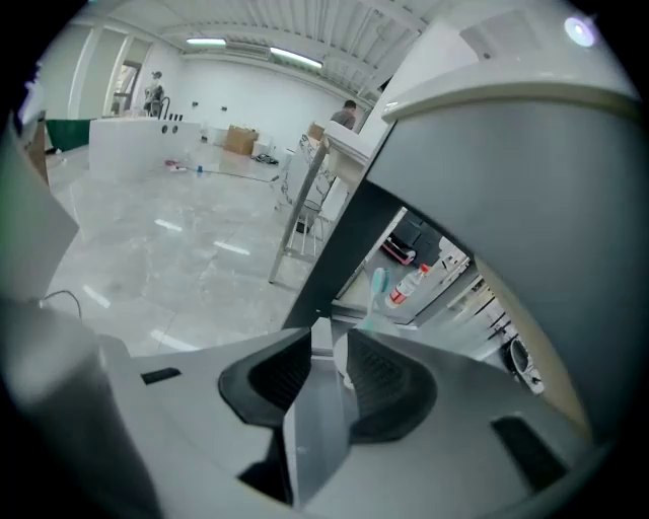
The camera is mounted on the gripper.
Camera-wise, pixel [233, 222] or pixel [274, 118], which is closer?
pixel [233, 222]
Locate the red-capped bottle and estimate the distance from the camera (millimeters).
[411, 289], 542 mm
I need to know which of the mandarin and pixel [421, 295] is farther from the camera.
I don't see any mandarin in this image.
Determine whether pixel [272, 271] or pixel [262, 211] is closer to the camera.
pixel [272, 271]
